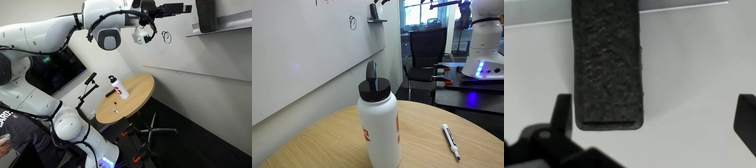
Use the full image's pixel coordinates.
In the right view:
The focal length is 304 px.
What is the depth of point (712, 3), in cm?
24.3
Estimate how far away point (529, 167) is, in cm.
11.3
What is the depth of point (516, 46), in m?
0.281
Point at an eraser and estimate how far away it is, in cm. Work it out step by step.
Position in the image: (608, 46)
Opposite edges: (573, 43), (639, 41)
Apparent size = √((639 − 573)² + (43 − 41)²) = 66 px
Actual size ≈ 4.8 cm
Distance = focal length × actual size ÷ apparent size = 304 × 4.8 ÷ 66 = 22.1 cm
